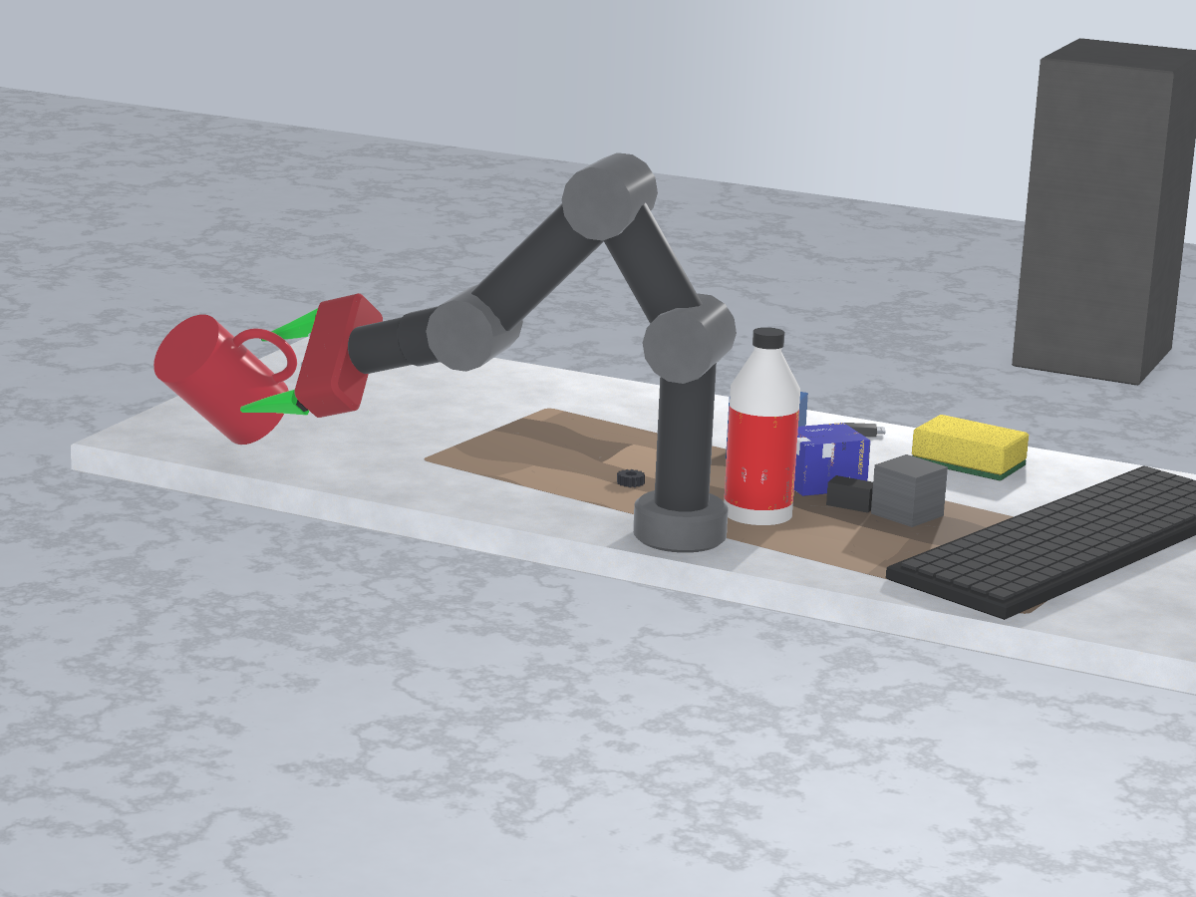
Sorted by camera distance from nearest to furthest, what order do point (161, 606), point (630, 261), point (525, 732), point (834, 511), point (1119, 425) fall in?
point (630, 261) → point (834, 511) → point (525, 732) → point (161, 606) → point (1119, 425)

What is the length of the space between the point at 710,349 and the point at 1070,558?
0.38m

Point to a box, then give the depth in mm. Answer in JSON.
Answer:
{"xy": [829, 456], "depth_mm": 2475}

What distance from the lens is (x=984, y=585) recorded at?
7.281ft

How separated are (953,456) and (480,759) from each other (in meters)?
1.23

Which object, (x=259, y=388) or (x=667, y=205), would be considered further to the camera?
(x=667, y=205)

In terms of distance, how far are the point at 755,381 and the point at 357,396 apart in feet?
1.24

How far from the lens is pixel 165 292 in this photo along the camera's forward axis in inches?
233.56

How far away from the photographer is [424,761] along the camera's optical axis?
3.57 metres

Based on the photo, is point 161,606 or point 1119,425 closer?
point 161,606

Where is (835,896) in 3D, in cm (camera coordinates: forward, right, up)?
(324.0, 30.7, -57.8)

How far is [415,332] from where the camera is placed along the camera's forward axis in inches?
91.60

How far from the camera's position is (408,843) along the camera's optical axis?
3.33 m

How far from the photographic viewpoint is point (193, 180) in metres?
7.08

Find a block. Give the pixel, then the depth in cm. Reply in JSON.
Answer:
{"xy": [849, 493], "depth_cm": 244.2}

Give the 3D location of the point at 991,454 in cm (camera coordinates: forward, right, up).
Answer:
(254.3, 39.8, -0.7)

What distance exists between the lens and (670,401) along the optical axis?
7.516 ft

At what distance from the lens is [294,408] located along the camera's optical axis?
239.4 centimetres

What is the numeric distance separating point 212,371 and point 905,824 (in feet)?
4.66
